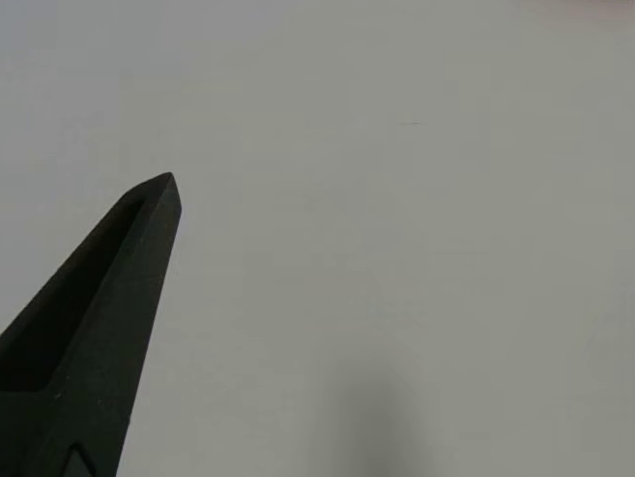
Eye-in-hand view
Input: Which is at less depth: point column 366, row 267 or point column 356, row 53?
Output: point column 366, row 267
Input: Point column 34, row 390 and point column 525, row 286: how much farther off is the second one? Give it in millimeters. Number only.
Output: 166
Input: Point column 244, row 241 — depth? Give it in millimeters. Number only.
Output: 266
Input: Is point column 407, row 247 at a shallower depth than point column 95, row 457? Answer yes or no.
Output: no
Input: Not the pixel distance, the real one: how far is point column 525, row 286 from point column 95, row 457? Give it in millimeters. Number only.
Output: 202
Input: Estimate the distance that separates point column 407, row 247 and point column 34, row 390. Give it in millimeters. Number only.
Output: 198
